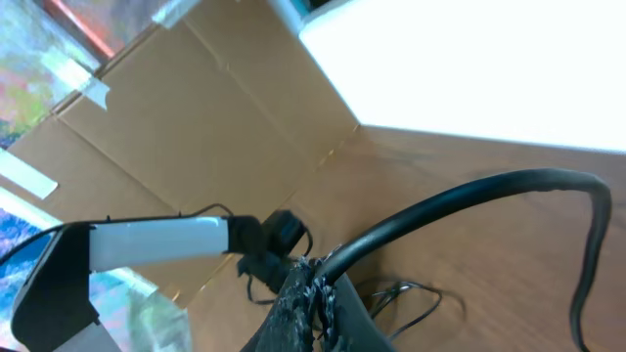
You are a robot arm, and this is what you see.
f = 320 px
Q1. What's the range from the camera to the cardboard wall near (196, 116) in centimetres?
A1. roughly 86.0 centimeters

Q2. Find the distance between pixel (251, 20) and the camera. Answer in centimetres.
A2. roughly 85.4 centimeters

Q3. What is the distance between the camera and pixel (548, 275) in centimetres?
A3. roughly 41.5 centimeters

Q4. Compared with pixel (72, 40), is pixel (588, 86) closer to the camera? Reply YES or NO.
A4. YES

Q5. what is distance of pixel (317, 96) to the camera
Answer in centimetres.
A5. roughly 98.7 centimeters

